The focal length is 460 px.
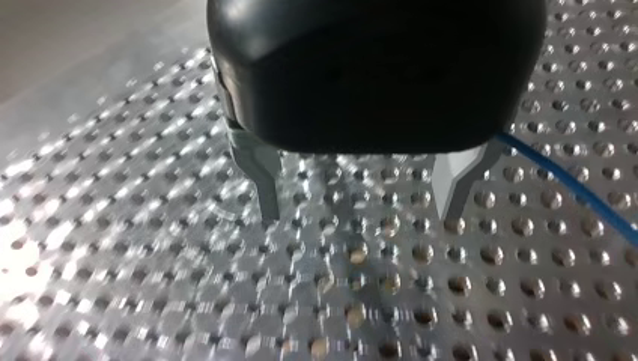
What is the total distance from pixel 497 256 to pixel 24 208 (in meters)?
0.237

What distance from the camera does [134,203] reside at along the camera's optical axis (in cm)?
23.5

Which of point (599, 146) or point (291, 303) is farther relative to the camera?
point (599, 146)

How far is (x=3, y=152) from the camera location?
267 mm

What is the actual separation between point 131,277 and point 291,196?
0.271 feet

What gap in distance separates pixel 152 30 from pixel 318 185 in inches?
6.98

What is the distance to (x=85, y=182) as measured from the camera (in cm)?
24.6

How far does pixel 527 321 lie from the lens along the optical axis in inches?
7.02

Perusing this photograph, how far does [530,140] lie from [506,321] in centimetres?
9.2

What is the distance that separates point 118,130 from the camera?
264 mm

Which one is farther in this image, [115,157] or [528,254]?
[115,157]

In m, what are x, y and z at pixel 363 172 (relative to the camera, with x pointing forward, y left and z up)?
(0.226, -0.019, 0.011)

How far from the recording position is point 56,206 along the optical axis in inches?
9.45

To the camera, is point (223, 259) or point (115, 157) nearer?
point (223, 259)

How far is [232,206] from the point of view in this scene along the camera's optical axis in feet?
0.740

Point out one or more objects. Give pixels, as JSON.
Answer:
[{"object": "cable", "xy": [583, 190]}]

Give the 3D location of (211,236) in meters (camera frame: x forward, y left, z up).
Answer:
(0.218, 0.054, -0.020)

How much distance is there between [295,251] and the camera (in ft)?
0.682
